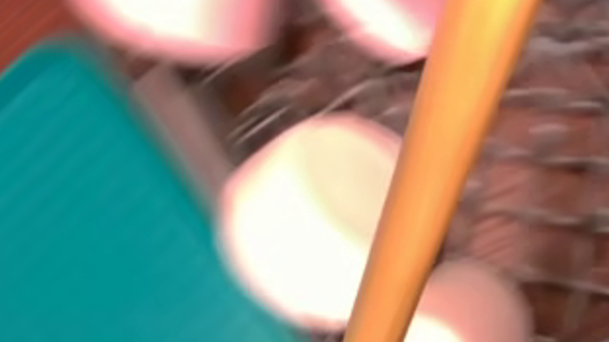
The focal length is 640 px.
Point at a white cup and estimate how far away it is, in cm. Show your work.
Pixel: (305, 192)
Edge pixels: (269, 307), (328, 115)
Apparent size = √((328 − 269)² + (307 − 115)²) = 201 px
True size ≈ 10.9 cm
Depth = focal length × true size ÷ apparent size = 640 × 10.9 ÷ 201 = 34.7 cm
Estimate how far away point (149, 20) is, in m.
0.351
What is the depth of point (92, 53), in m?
0.489
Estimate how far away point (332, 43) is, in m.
0.435
